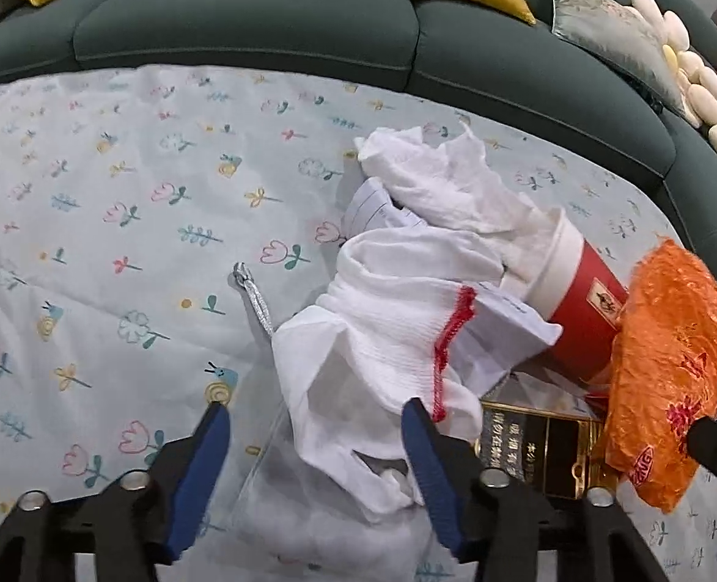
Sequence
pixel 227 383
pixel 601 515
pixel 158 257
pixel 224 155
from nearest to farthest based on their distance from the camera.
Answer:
pixel 601 515
pixel 227 383
pixel 158 257
pixel 224 155

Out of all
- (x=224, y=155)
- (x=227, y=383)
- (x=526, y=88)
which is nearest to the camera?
(x=227, y=383)

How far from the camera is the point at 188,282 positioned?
0.16 meters

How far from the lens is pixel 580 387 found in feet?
0.58

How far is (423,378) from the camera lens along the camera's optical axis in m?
0.13

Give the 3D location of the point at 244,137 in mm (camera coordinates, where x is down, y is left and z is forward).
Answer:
(-102, 72, 224)

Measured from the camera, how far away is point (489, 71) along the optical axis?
1.912ft

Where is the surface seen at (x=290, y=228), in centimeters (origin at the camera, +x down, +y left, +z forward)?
(-3.3, 3.5, 19.2)

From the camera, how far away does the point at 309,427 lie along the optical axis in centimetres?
12.0

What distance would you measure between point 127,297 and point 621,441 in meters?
0.23

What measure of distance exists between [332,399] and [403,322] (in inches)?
1.48

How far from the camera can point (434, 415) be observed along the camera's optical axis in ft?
0.41

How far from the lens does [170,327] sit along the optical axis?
0.15m

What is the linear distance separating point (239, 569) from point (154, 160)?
0.740 feet

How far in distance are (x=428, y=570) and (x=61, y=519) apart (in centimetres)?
13.4

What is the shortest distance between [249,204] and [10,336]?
0.15m

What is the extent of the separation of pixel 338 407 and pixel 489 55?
2.308 feet

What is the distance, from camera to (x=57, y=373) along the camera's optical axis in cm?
12.7

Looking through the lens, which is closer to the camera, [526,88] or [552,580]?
[552,580]

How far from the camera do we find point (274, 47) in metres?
0.56

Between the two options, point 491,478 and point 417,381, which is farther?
point 417,381

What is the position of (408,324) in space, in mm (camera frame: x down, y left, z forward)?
(12, -18, 136)

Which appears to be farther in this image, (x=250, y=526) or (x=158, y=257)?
(x=158, y=257)
